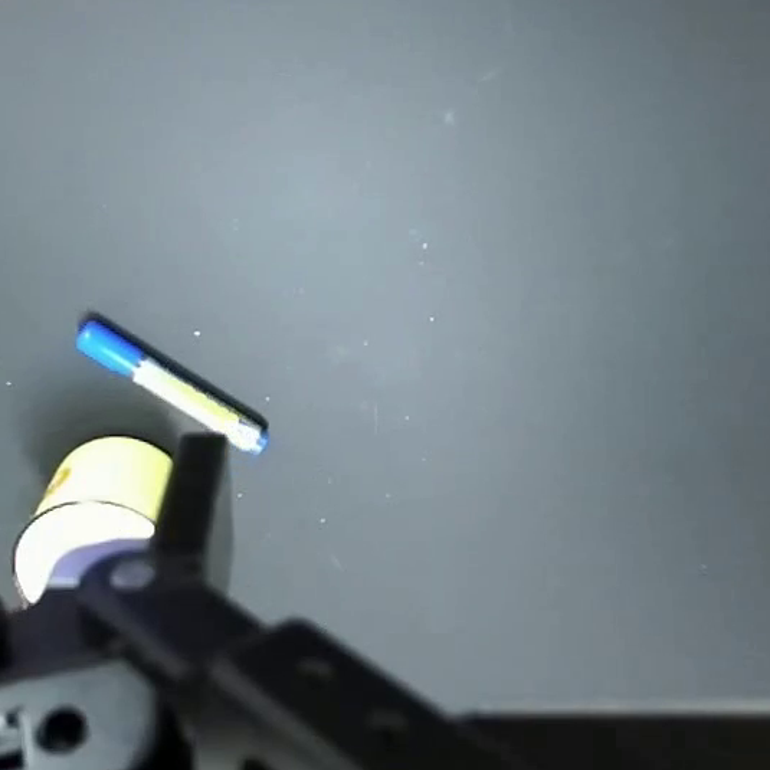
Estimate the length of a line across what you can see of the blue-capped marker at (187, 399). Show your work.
Real size ≈ 13.3 cm
Edges: (79, 329), (263, 448)
Apparent size = √((263 − 79)² + (448 − 329)²) = 219 px
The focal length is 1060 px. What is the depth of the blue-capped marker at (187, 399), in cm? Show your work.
Distance = focal length × real size ÷ apparent size = 1060 × 13.3 ÷ 219 = 64.4 cm
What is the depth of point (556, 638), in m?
0.730
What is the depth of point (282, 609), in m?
0.718
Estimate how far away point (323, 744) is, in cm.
8.3
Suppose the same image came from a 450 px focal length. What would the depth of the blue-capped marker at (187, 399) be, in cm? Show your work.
Distance = focal length × real size ÷ apparent size = 450 × 13.3 ÷ 219 = 27.3 cm
